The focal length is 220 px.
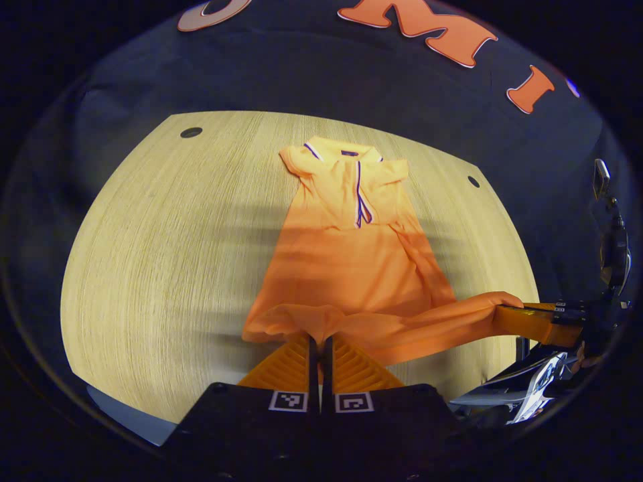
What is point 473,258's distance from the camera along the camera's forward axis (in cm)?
37.8

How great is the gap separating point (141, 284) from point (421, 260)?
44.2cm

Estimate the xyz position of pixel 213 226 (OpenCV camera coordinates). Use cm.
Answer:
(-16.7, -2.6, 30.0)

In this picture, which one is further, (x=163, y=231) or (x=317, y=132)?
(x=317, y=132)

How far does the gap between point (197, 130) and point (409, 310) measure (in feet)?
2.21

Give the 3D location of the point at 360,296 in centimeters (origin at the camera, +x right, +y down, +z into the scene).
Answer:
(5.3, 8.7, 28.4)

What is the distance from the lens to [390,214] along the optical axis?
1.258ft

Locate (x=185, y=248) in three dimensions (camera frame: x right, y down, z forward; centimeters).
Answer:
(-20.1, 1.0, 27.0)

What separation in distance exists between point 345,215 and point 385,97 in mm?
434

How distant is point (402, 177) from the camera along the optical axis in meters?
0.44

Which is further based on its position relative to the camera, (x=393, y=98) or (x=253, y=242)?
(x=393, y=98)

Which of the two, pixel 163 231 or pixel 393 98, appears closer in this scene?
pixel 163 231

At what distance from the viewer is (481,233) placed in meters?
0.43

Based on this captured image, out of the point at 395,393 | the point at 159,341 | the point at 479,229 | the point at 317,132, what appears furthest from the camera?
the point at 317,132

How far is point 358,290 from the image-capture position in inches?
11.35

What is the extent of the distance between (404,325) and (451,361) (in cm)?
21.4

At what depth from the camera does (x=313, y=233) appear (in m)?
0.33

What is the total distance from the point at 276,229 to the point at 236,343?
19.3 centimetres

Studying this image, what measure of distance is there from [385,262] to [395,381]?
26.0 cm

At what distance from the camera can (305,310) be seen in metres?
0.16

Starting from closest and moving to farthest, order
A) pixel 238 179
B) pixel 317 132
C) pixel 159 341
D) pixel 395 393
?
pixel 395 393 < pixel 159 341 < pixel 238 179 < pixel 317 132

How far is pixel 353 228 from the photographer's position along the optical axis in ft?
1.14

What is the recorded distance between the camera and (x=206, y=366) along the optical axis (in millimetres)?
191
